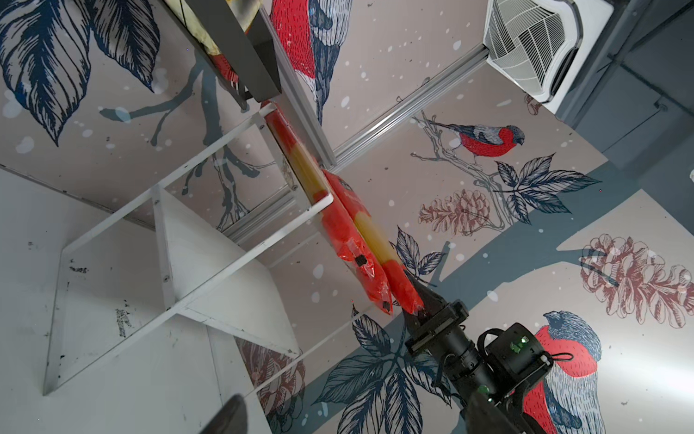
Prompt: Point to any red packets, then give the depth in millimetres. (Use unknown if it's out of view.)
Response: column 346, row 225, 331 millimeters

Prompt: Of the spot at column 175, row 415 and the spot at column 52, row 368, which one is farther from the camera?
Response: spot at column 175, row 415

